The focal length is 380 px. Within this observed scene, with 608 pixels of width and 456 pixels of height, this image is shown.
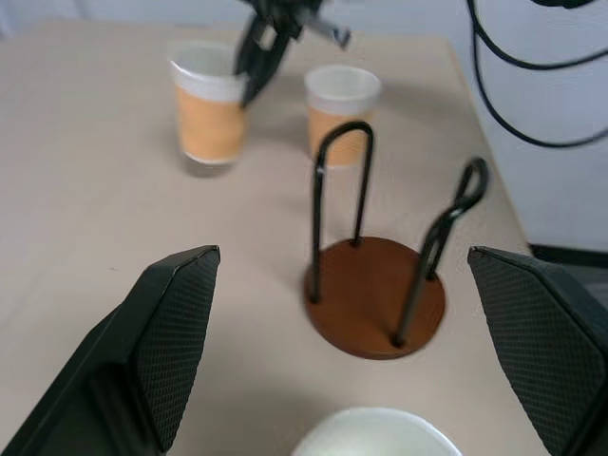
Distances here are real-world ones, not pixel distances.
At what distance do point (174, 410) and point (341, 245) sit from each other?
24.3cm

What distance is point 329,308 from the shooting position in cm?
26.8

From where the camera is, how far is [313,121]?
14.12 inches

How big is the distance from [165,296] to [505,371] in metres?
0.076

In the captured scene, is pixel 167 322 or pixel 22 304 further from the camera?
pixel 22 304

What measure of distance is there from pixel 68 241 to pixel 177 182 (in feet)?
0.359

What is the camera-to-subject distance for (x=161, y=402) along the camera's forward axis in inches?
2.62

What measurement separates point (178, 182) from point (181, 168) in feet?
0.073

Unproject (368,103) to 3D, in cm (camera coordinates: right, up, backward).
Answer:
(5.8, 11.5, -34.0)

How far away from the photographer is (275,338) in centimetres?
25.9

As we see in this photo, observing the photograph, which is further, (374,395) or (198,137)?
(198,137)

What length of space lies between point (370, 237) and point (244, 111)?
0.156m

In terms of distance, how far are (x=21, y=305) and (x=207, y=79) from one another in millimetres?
224

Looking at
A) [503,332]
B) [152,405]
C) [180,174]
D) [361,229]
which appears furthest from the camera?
[180,174]

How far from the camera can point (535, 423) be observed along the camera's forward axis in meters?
0.074

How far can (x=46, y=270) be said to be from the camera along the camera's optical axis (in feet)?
0.979

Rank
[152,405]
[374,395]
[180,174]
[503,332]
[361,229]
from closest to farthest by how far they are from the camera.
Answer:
[152,405], [503,332], [374,395], [361,229], [180,174]

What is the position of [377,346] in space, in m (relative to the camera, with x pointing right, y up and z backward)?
(0.049, -0.078, -0.249)

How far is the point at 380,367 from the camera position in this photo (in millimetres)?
247

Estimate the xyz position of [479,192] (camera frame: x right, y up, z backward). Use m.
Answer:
(0.083, 0.018, -0.177)

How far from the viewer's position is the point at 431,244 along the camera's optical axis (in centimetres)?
18.2

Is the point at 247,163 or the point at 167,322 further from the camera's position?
the point at 247,163

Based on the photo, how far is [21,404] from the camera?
0.230m
